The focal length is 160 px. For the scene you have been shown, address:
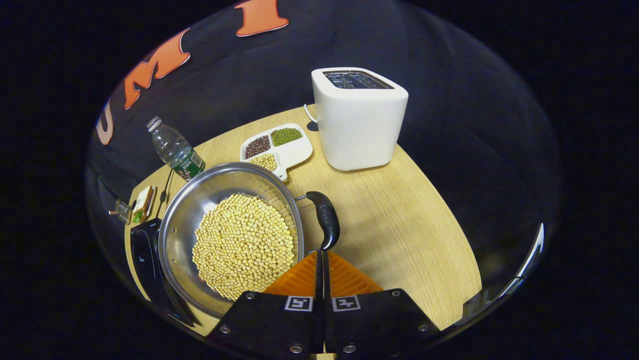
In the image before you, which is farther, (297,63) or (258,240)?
(297,63)

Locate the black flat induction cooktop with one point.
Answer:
(145, 255)

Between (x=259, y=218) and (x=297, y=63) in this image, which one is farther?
(x=297, y=63)

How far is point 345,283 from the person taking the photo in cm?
8.6

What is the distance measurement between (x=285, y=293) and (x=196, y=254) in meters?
0.235

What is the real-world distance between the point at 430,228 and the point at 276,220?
0.225 m

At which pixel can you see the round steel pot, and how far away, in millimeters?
(232, 235), 209 millimeters

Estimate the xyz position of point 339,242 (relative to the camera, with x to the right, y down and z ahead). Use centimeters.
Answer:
(2.5, 8.8, 19.7)

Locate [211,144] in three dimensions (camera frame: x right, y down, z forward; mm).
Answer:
(-342, -140, 404)

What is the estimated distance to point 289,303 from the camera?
0.057 m

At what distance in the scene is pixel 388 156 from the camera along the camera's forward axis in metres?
0.233

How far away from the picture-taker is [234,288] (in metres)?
0.156

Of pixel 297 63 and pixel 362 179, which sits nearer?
pixel 362 179

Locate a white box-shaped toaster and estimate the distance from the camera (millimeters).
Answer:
(359,117), 169 millimeters

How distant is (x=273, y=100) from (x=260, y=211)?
435 mm

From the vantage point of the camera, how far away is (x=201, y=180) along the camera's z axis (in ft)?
0.716

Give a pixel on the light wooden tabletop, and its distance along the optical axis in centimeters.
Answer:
(399, 215), 20.6 centimeters

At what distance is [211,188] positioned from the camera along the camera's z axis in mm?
231

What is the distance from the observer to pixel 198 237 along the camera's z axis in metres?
0.209

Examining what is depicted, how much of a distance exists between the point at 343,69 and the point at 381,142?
0.192m

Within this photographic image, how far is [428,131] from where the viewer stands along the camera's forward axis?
1.545ft
